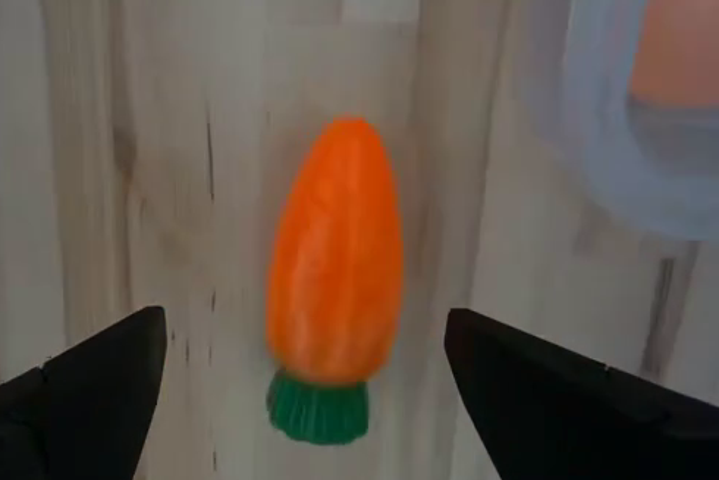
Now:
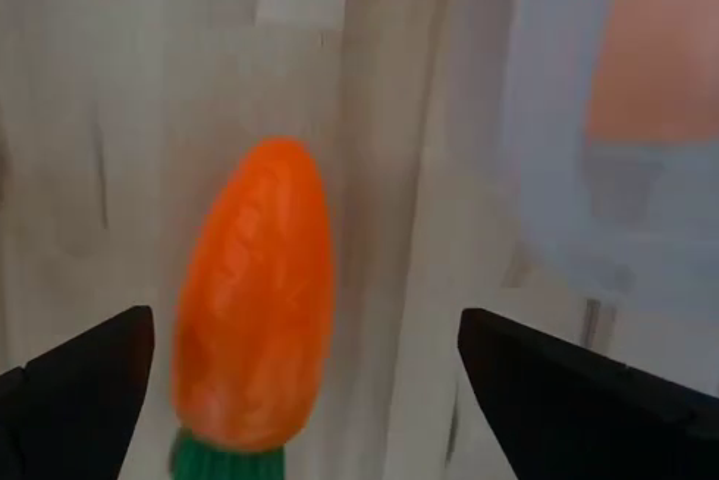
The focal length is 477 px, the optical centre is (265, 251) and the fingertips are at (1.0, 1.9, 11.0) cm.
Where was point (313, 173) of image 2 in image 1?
[379, 147]
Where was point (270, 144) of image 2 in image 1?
[342, 123]
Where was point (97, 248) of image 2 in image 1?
[206, 221]
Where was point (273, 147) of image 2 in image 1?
[345, 125]
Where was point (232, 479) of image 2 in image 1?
[318, 409]
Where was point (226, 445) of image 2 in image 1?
[314, 379]
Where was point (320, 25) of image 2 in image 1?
[398, 20]
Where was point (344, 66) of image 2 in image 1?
[418, 55]
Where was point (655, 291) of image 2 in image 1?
out of view
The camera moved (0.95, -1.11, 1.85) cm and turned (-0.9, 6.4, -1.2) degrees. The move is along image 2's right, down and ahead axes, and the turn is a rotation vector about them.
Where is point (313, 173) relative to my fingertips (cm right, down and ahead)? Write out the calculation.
Same point in image 1: (379, 147)
Lens distortion: small
Corrected for the turn = (379, 147) rotated by (0.9, -6.4, 1.2) degrees = (326, 143)
Shift in y = 143 - 173 = -30 px
Pixels from centre = 143 - 251 = -108 px
Depth = (focal length * move down - pixels from centre * move ahead) / shift = (477 * (-1.11) - (-108) * 1.85) / (-30) = (-529.47 - (-199.8)) / (-30) = -329.67 / (-30) = 11.0 cm
Right of the camera = (x - centre x) * depth / focal length = (313 - 265) * 11.0 / 477 = 1.1 cm
Down from the camera = (y - centre y) * depth / focal length = (173 - 251) * 11.0 / 477 = -1.8 cm
From the fingertips = (right, down, depth) - fingertips = (1.1, -1.8, 11.0) - (1.0, 1.9, 11.0) = (0.1, -3.7, 0.0) cm
Between the fingers? no
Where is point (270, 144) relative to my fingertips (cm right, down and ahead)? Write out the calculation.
Same point in image 1: (342, 123)
Lens distortion: small
Corrected for the turn = (342, 123) rotated by (0.9, -6.4, 1.2) degrees = (291, 118)
Shift in y = 118 - 144 = -26 px
Pixels from centre = 118 - 251 = -133 px
Depth = (focal length * move down - pixels from centre * move ahead) / shift = (477 * (-1.11) - (-133) * 1.85) / (-26) = (-529.47 - (-246.05)) / (-26) = -283.42 / (-26) = 10.9 cm
Right of the camera = (x - centre x) * depth / focal length = (270 - 265) * 10.9 / 477 = 0.1 cm
Down from the camera = (y - centre y) * depth / focal length = (144 - 251) * 10.9 / 477 = -2.4 cm
From the fingertips = (right, down, depth) - fingertips = (0.1, -2.4, 10.9) - (1.0, 1.9, 11.0) = (-0.9, -4.3, -0.1) cm
Between the fingers? no
